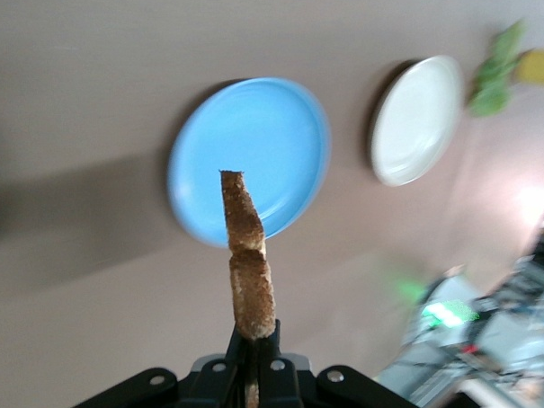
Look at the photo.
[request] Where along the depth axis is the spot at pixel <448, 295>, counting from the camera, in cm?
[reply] Around 90.5 centimetres.
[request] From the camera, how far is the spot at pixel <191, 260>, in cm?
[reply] The spot at pixel <191, 260> sits about 43.2 centimetres away.
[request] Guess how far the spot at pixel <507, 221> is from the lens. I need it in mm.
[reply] The camera is 1050 millimetres from the spot at pixel <507, 221>.
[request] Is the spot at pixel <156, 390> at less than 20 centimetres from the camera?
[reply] yes
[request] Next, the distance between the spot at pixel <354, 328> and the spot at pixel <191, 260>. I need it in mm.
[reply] I'd say 476 millimetres.
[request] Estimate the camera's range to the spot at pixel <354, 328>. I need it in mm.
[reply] The depth is 758 millimetres.
